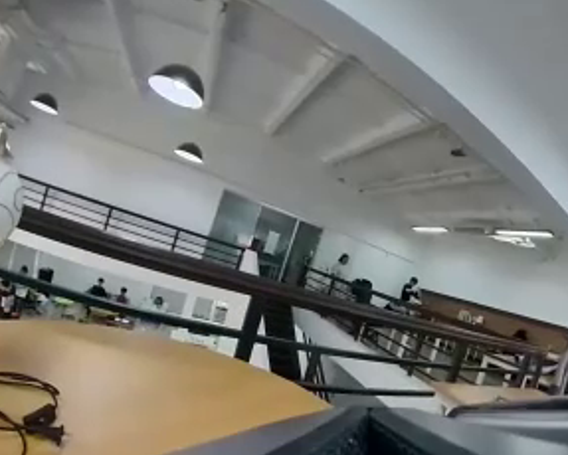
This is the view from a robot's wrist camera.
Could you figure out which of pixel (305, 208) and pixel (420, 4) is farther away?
pixel (305, 208)
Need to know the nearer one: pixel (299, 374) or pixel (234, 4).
pixel (234, 4)
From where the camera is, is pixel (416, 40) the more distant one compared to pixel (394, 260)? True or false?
false
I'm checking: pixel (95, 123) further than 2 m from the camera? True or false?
true
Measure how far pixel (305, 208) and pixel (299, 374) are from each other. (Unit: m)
~3.54 m
